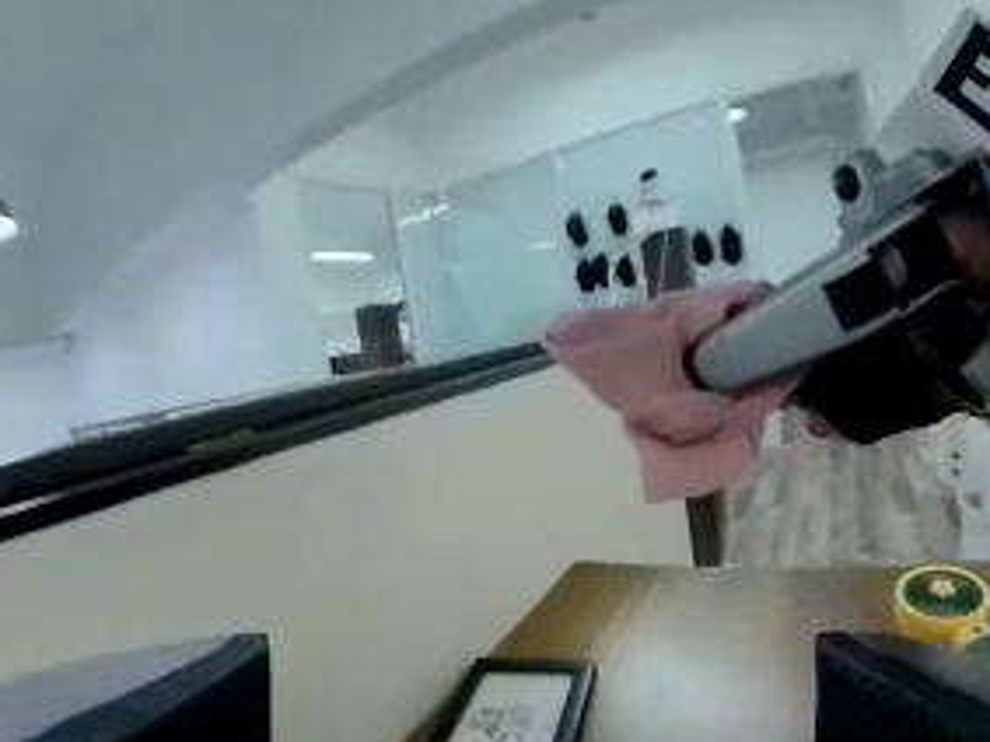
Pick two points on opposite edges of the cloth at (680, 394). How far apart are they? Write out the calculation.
True size ≈ 7.6 cm
Edges: (650, 301), (711, 491)
Size in the image = √((711 − 650)² + (491 − 301)²) = 200 px
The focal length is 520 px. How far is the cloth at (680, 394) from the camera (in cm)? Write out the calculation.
Distance = focal length × true size / size in the image = 520 × 7.6 / 200 = 19.8 cm
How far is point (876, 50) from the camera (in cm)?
254.2
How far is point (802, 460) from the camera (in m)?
2.939
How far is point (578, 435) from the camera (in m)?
0.720
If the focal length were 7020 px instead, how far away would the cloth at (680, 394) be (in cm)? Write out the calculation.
Distance = focal length × true size / size in the image = 7020 × 7.6 / 200 = 266.8 cm
